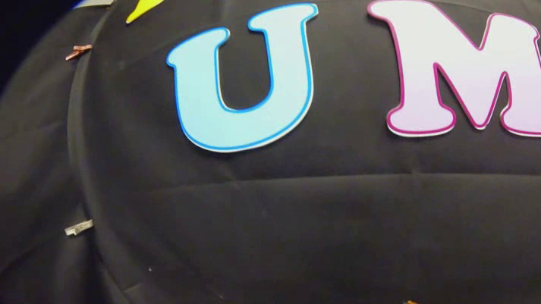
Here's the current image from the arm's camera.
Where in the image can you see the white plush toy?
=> not in this picture
The surface at x=370, y=268 — depth? Round it.
=> 16 in
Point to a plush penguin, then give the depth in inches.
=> not visible
Find the black cloth wall. Give the pixel, then the depth in inches.
=> x=348, y=230, 16 in
